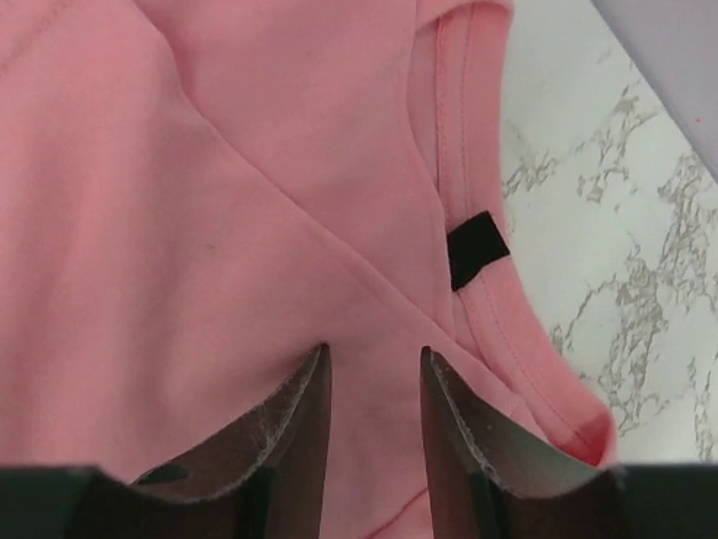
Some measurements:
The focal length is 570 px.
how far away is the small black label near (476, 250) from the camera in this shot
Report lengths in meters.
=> Roughly 0.17 meters from the viewpoint.
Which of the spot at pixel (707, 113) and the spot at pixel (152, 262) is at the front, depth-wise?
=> The spot at pixel (152, 262) is closer.
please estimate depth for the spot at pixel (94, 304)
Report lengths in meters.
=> 0.13 meters, roughly.
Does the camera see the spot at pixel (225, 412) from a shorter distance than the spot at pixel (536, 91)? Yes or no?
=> Yes.
